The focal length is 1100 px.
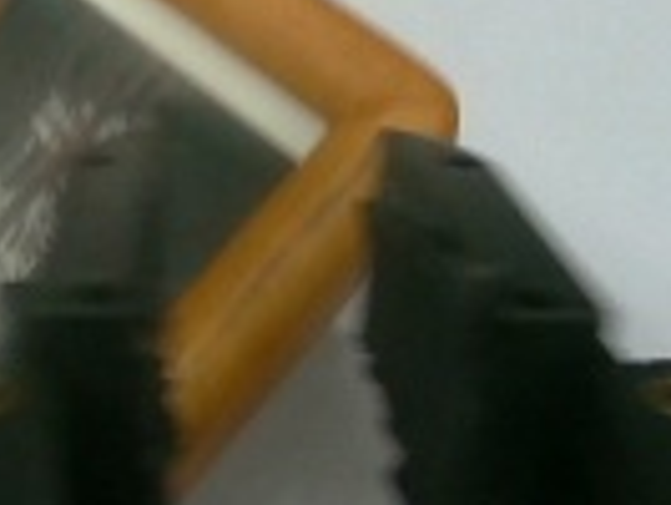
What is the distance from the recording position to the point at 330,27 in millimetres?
144

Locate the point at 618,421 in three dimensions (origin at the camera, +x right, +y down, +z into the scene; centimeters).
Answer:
(1.7, 1.0, 7.3)

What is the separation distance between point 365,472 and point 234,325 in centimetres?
5.7

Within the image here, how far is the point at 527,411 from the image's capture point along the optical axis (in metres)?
0.079

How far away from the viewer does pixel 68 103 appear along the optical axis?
148 millimetres

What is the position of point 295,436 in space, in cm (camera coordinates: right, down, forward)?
(-0.7, 3.0, 18.4)

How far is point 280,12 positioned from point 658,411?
86 mm

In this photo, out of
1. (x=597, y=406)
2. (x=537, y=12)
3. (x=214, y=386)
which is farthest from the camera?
(x=537, y=12)

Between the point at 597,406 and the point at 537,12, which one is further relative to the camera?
the point at 537,12

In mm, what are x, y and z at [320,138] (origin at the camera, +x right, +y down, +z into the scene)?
(-2, -15, 144)

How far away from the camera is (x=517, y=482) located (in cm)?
8.1

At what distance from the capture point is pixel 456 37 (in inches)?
8.84

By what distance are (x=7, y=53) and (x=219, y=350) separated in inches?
2.13

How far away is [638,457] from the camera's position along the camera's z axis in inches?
2.75

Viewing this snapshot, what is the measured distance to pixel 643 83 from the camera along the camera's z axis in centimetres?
22.5

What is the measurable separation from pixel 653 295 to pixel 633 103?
41 mm

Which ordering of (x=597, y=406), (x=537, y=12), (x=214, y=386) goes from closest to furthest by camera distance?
(x=597, y=406) < (x=214, y=386) < (x=537, y=12)

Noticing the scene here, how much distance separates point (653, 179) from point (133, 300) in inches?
6.08

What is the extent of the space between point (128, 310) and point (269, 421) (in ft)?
0.356

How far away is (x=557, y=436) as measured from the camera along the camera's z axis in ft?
0.263

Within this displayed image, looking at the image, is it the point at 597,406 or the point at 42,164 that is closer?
the point at 597,406

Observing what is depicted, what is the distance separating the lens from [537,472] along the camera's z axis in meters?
0.081
